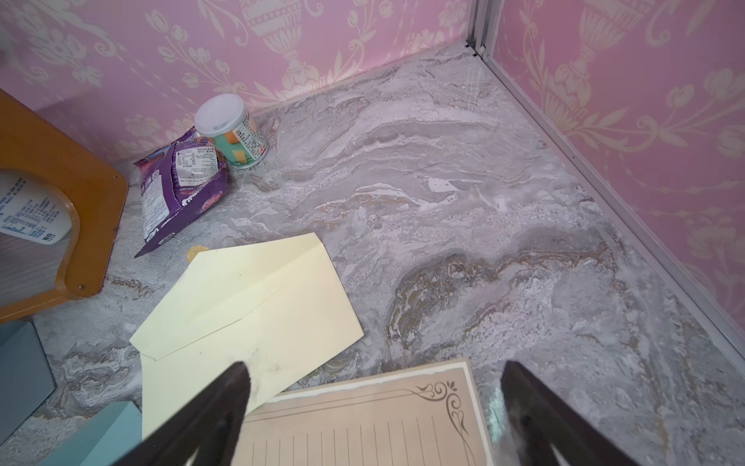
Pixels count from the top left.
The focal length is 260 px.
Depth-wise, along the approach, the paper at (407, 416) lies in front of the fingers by 6.3 centimetres.
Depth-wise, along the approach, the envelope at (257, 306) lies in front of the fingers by 15.5 centimetres.
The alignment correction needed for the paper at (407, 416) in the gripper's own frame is 2.7 centimetres to the right and 13.3 centimetres down.
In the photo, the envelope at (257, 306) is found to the left of the gripper.
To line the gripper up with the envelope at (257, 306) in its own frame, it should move 12.7 centimetres to the left and 10.9 centimetres down.
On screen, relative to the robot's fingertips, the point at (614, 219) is higher.
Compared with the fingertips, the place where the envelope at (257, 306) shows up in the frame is higher.
